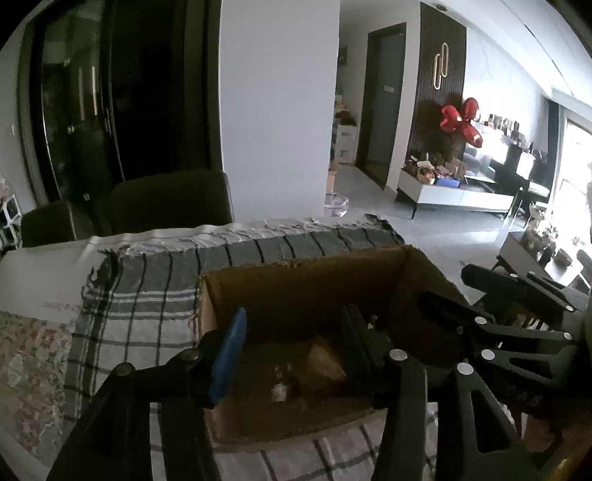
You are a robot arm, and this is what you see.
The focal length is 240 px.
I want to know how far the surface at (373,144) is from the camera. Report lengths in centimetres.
Around 287.2 centimetres.
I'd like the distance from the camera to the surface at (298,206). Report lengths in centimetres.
Around 143.2 centimetres.
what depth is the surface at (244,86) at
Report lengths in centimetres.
Around 96.4 centimetres.
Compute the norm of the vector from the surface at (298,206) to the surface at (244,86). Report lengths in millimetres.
Around 769 millimetres.
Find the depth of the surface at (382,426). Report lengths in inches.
Around 8.0 inches.
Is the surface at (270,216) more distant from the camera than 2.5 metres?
No.
